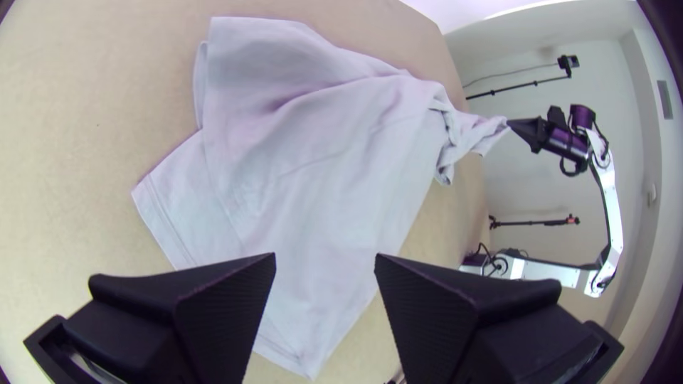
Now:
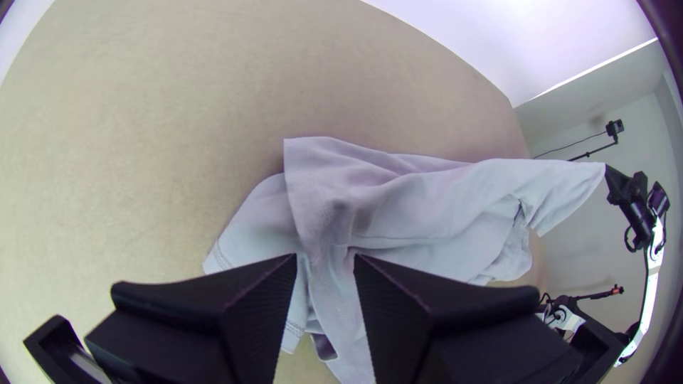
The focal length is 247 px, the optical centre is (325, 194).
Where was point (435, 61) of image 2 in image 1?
out of view
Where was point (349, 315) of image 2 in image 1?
hidden
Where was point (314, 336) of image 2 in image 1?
hidden
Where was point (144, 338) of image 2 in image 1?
on the gripper
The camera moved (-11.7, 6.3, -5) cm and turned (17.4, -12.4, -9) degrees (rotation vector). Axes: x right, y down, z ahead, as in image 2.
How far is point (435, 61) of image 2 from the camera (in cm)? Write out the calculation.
Same point in image 1: out of view, so can't triangulate
Depth ≈ 39.1 cm
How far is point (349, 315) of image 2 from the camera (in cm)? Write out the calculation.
Same point in image 1: hidden, so can't triangulate
Depth ≈ 17.3 cm
